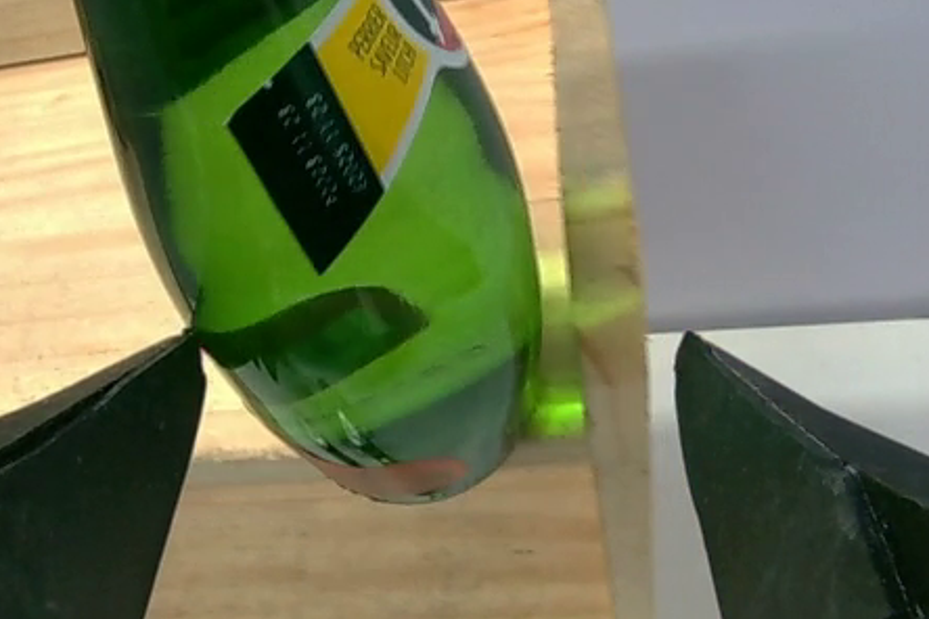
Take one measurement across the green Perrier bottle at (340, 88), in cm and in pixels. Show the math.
Real size ≈ 5.4 cm
Edge pixels: (120, 162), (464, 48)
Size in the image = sqrt((464 - 120)^2 + (162 - 48)^2) = 362 px
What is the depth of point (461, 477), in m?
0.166
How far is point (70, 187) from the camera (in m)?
0.288
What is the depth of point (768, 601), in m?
0.101
